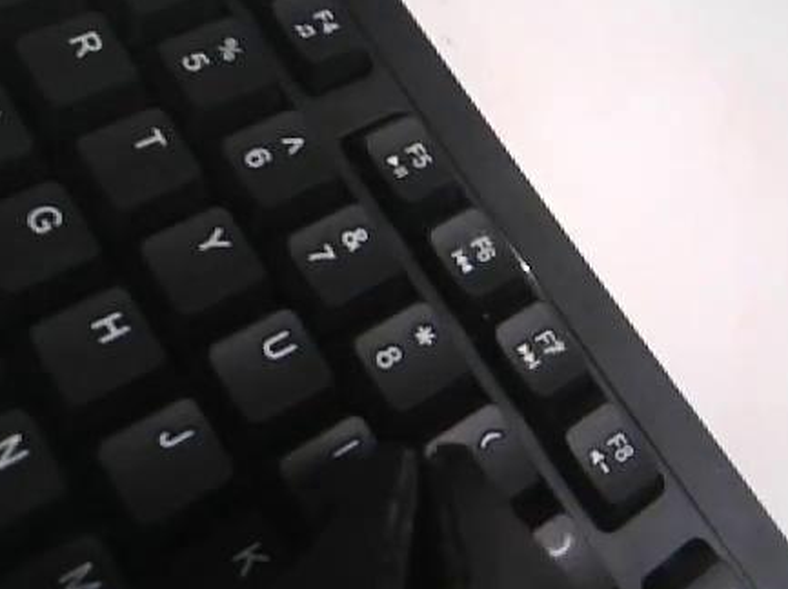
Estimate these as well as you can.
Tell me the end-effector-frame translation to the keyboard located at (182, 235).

3.4 centimeters to the left; 3.7 centimeters up; 2.8 centimeters forward

